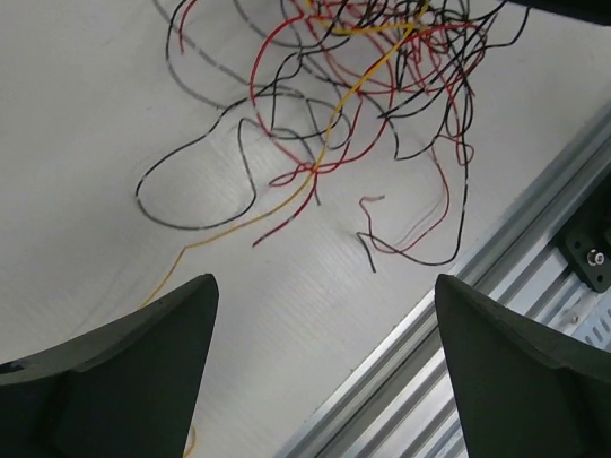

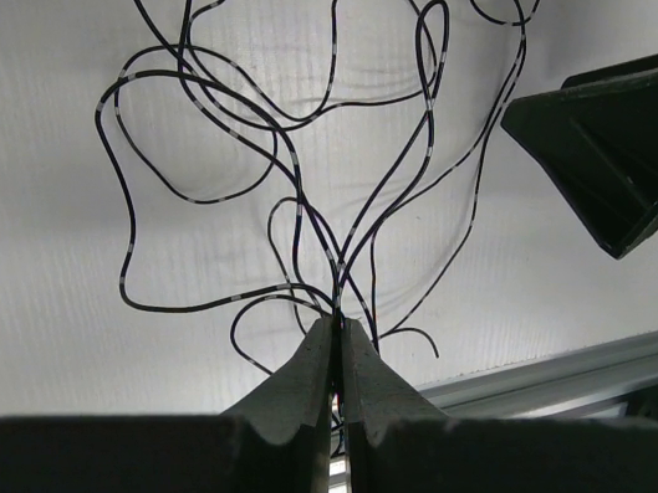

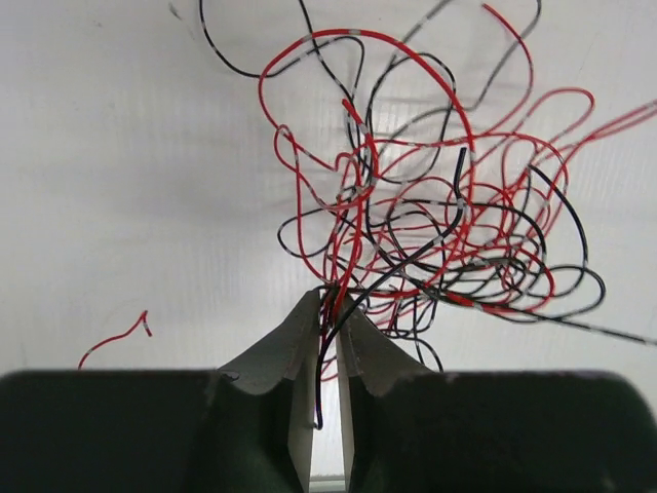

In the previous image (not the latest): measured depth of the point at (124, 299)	21.4 centimeters
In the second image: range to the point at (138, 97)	19.3 centimeters
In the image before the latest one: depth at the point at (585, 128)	17.9 centimeters
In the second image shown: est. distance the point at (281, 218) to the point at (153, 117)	6.7 centimeters
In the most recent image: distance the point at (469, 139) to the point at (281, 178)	10.0 centimeters
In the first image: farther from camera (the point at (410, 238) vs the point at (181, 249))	the point at (410, 238)
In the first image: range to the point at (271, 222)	29.8 centimeters
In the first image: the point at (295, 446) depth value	31.4 centimeters
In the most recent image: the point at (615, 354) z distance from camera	26.9 centimeters
